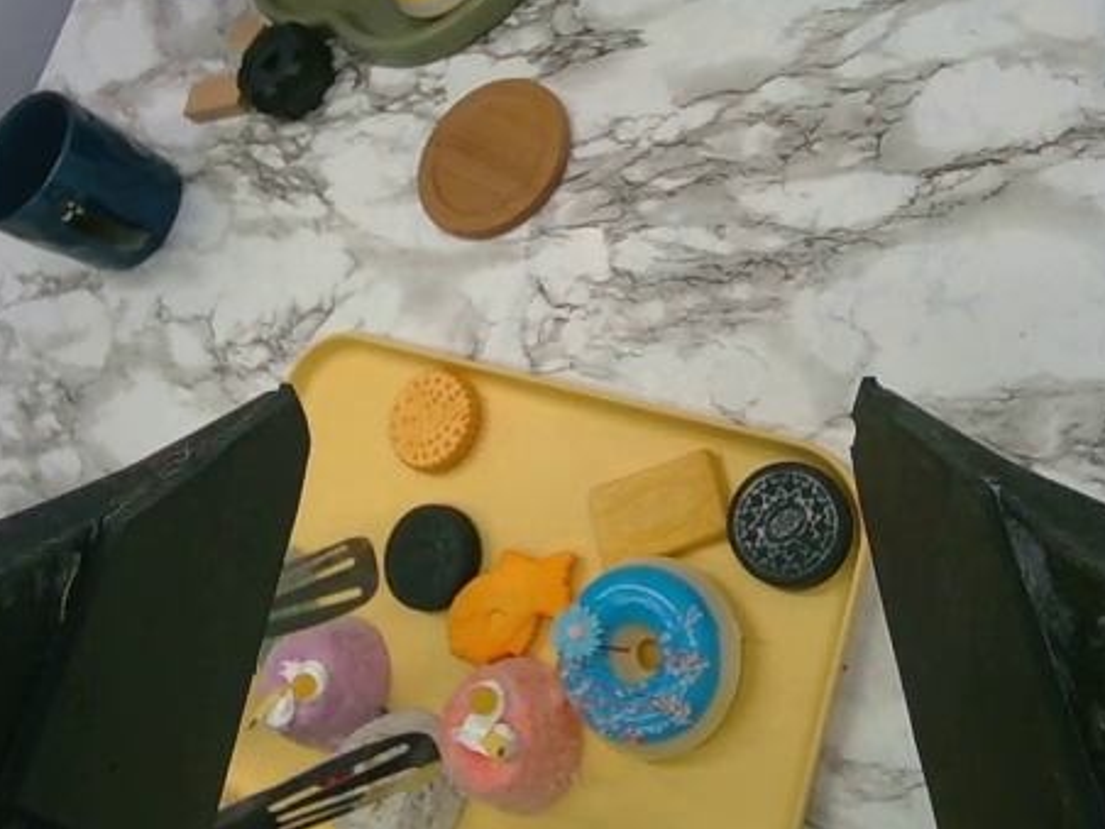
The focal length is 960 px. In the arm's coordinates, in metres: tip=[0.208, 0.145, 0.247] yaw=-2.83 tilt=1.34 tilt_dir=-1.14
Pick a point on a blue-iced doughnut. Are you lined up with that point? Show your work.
Blue-iced doughnut: pixel (649, 637)
Going straight down, the gripper lands at: (896, 595)
Error right in the image ~ -0.086 m
Error up in the image ~ -0.011 m
Image right, in the arm's axes = (cos(yaw), sin(yaw)) = (cos(-2.83), sin(-2.83)) = (-0.952, -0.307)
Image up, in the arm's axes = (-sin(yaw), cos(yaw)) = (0.307, -0.952)
Move = error right * image right + error up * image up = -0.086 * (-0.952, -0.307) + (-0.011) * (0.307, -0.952) = (0.078, 0.037) m
Target = tip + move = (0.208, 0.145) + (0.078, 0.037) = (0.286, 0.182) m
Distance to move = sqrt(0.078**2 + 0.037**2) = 0.086 m
Lined up (within 0.02 m)? 0.086 >= 0.02, so no
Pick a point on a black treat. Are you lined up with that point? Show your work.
Black treat: pixel (790, 514)
Going straight down, the gripper lands at: (896, 595)
Error right in the image ~ -0.030 m
Error up in the image ~ 0.030 m
Image right, in the arm's axes = (cos(yaw), sin(yaw)) = (cos(-2.83), sin(-2.83)) = (-0.952, -0.307)
Image up, in the arm's axes = (-sin(yaw), cos(yaw)) = (0.307, -0.952)
Move = error right * image right + error up * image up = -0.030 * (-0.952, -0.307) + 0.030 * (0.307, -0.952) = (0.038, -0.019) m
Target = tip + move = (0.208, 0.145) + (0.038, -0.019) = (0.246, 0.126) m
Distance to move = sqrt(0.038**2 + (-0.019)**2) = 0.042 m
Lined up (within 0.02 m)? 0.042 >= 0.02, so no
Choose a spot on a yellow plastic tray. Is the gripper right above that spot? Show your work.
Yellow plastic tray: pixel (719, 808)
Going straight down, the gripper lands at: (896, 595)
Error right in the image ~ -0.070 m
Error up in the image ~ -0.068 m
Image right, in the arm's axes = (cos(yaw), sin(yaw)) = (cos(-2.83), sin(-2.83)) = (-0.952, -0.307)
Image up, in the arm's axes = (-sin(yaw), cos(yaw)) = (0.307, -0.952)
Move = error right * image right + error up * image up = -0.070 * (-0.952, -0.307) + (-0.068) * (0.307, -0.952) = (0.046, 0.086) m
Target = tip + move = (0.208, 0.145) + (0.046, 0.086) = (0.254, 0.231) m
Distance to move = sqrt(0.046**2 + 0.086**2) = 0.098 m
Lined up (within 0.02 m)? 0.098 >= 0.02, so no
